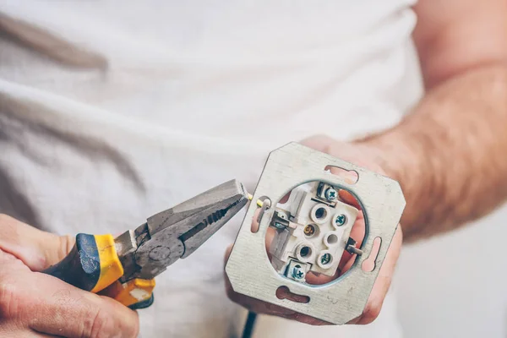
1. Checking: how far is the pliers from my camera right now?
36.0 centimetres
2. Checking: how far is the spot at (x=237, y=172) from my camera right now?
48.3 centimetres
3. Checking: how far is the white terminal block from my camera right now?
36.1 centimetres
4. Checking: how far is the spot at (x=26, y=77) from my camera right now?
46.4 centimetres
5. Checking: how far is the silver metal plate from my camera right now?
35.9 centimetres
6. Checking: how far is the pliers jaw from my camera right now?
35.6 centimetres
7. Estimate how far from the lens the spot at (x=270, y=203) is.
34.9 centimetres
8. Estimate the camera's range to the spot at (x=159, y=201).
46.8 centimetres
